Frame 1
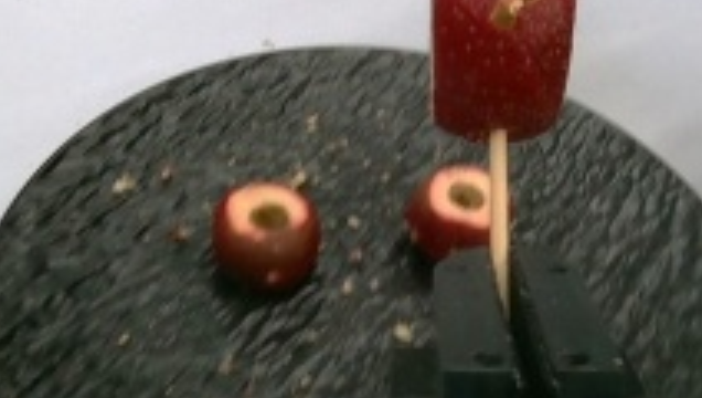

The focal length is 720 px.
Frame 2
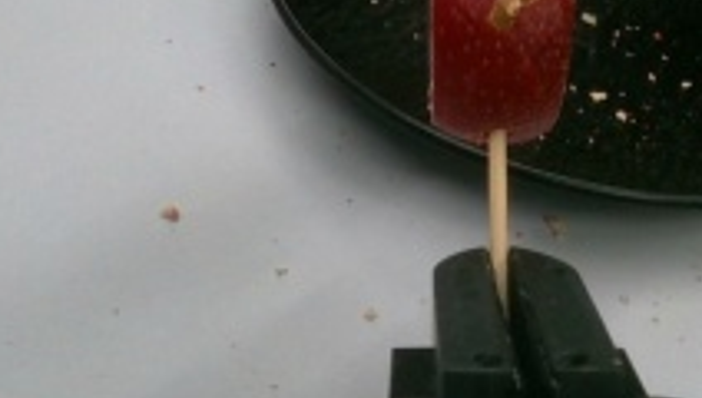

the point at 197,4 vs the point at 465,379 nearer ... The point at 465,379.
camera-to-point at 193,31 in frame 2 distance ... 0.23 m.
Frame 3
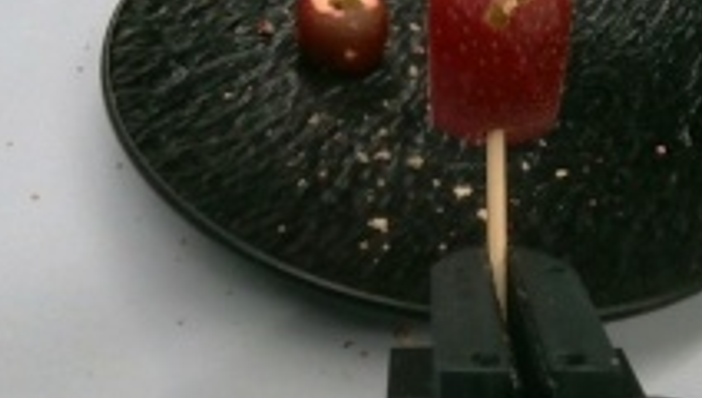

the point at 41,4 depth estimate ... 0.27 m.
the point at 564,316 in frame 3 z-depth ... 0.08 m.
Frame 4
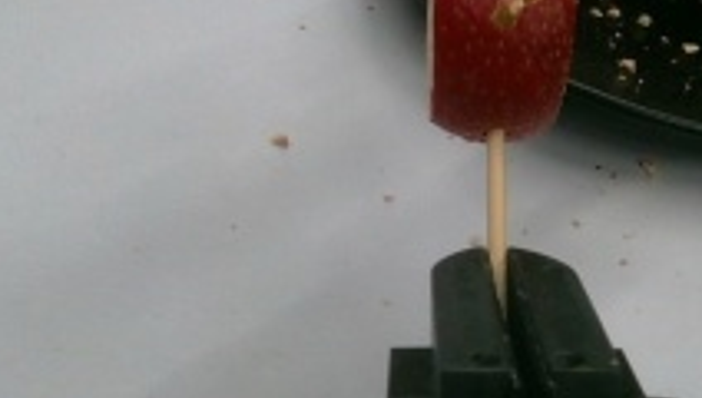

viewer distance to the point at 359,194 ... 0.18 m.
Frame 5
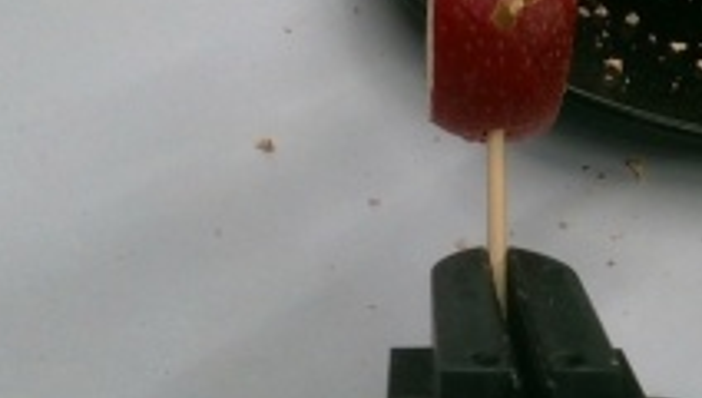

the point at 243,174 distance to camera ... 0.18 m.
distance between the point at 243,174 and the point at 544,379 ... 0.12 m.
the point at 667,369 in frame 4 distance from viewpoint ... 0.15 m.
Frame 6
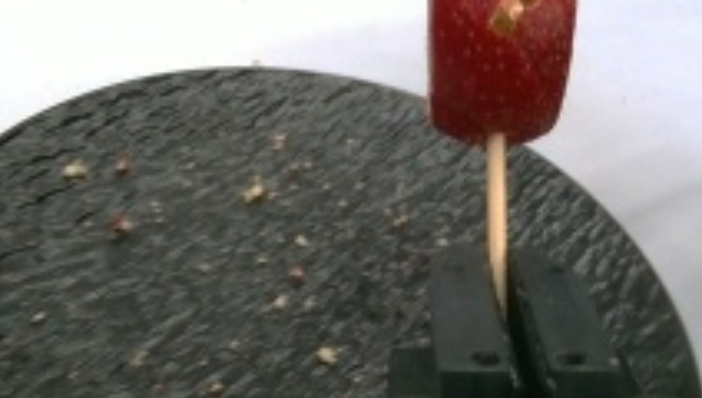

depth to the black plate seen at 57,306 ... 0.18 m.
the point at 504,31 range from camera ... 0.10 m.
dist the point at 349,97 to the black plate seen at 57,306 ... 0.13 m.
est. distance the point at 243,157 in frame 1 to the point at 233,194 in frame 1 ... 0.03 m.
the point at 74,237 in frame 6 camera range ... 0.20 m.
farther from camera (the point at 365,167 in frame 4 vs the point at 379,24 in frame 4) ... The point at 379,24 in frame 4.
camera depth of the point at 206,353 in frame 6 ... 0.18 m.
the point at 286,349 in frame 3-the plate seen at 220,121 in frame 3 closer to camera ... The point at 286,349 in frame 3.
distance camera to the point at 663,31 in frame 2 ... 0.23 m.
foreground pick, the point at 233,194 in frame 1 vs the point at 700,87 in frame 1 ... The point at 233,194 in frame 1.
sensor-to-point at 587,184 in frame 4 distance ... 0.18 m.
